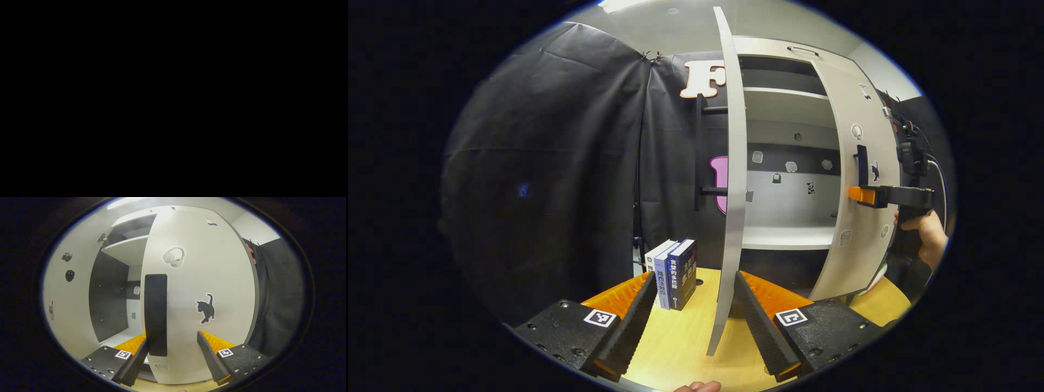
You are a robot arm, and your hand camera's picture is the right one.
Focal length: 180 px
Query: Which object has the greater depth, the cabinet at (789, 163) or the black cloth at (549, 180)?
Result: cabinet
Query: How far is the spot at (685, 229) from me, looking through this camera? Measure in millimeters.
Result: 780
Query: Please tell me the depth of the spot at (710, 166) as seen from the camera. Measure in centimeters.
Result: 71
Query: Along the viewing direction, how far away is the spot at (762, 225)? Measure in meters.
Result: 0.56
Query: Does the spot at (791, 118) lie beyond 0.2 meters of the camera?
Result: yes
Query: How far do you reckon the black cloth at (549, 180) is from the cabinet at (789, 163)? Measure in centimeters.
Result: 81
